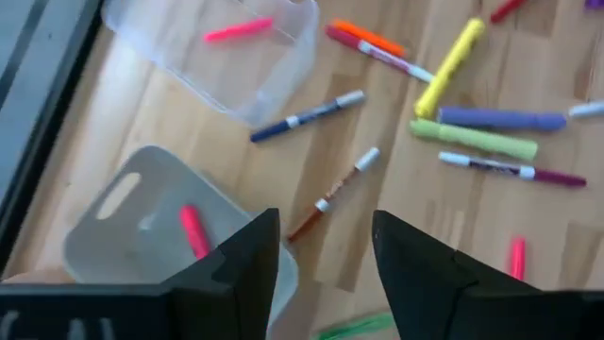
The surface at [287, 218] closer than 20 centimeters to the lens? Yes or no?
no

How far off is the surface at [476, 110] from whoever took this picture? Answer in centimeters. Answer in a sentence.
From the lens, the surface at [476, 110] is about 31.4 centimeters away.

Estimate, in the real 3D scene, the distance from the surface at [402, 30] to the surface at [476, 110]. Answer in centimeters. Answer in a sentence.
Measured point to point, the surface at [402, 30] and the surface at [476, 110] are 12.5 centimeters apart.

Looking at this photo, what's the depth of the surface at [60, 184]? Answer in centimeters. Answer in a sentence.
The depth of the surface at [60, 184] is 37.7 centimeters.

